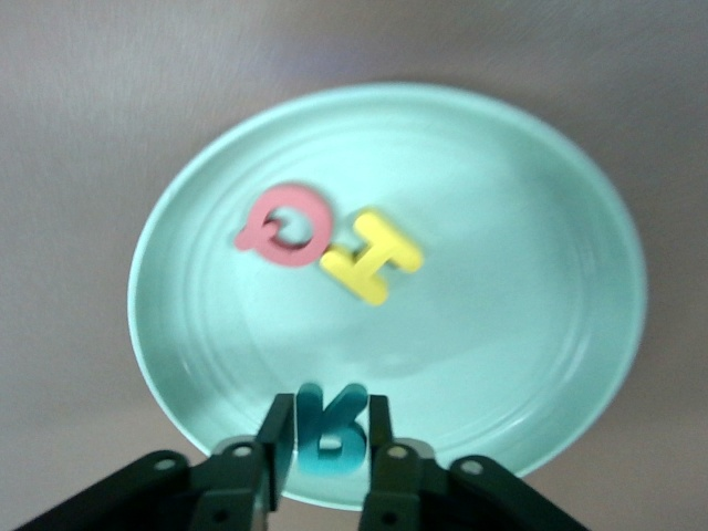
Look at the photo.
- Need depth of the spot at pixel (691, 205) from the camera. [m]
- Roughly 0.171 meters.
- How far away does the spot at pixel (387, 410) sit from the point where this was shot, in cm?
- The camera is 14.8 centimeters from the spot at pixel (387, 410).
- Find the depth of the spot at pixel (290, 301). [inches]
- 7.3 inches.
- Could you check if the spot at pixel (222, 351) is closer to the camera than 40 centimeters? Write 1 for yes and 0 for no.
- 1
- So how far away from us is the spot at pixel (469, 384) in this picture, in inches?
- It's 8.0 inches away.
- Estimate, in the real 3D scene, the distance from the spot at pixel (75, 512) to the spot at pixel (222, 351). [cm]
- Approximately 10.5 centimeters.
